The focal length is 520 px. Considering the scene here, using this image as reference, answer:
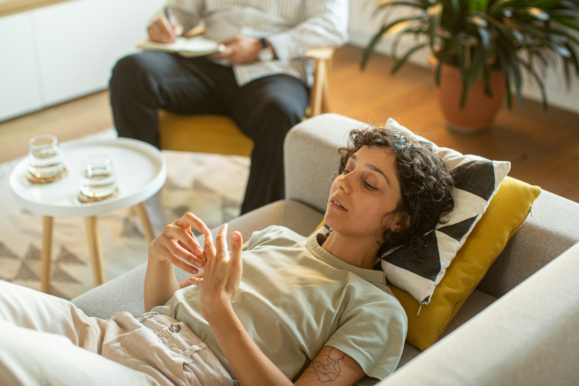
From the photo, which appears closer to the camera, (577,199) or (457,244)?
(457,244)

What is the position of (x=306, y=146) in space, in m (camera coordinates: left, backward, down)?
(-0.05, -1.56, -0.14)

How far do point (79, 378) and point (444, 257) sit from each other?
2.51 ft

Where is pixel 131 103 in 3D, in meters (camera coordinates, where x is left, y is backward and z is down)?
(0.62, -2.04, -0.35)

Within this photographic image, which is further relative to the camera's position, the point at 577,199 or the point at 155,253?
the point at 577,199

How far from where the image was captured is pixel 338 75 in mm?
3721

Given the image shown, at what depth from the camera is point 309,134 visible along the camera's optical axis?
1.56 m

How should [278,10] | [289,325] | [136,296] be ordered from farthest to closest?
[278,10] → [136,296] → [289,325]

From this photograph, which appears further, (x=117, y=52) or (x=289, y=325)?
(x=117, y=52)

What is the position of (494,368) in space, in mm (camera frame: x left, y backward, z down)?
(-285, -717, 243)

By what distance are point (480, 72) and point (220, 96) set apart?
4.11ft

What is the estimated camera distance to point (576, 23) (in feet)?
8.80

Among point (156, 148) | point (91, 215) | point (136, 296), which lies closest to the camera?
point (136, 296)

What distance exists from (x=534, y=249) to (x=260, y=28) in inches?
64.3

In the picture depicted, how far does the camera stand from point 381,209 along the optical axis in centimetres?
113

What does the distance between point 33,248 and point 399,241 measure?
1.56m

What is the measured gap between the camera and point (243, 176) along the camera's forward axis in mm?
2609

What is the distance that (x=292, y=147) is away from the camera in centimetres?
161

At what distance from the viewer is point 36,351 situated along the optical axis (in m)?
0.78

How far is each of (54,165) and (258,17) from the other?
116cm

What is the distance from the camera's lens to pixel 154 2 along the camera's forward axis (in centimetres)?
342

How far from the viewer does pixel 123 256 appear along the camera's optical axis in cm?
204

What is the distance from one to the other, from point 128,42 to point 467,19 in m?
2.11
